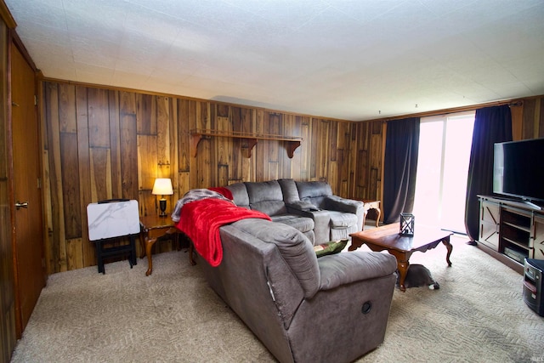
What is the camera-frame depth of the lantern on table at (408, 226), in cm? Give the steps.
Edges: (407, 213), (406, 236)
True span across the view ≈ 26.7 cm
Span in the image = √((407 - 406)² + (236 - 213)²) = 23 px
Focal length ≈ 270 px
Distance from the camera = focal length · true span / span in the image = 270 · 26.7 / 23 = 313.4 cm
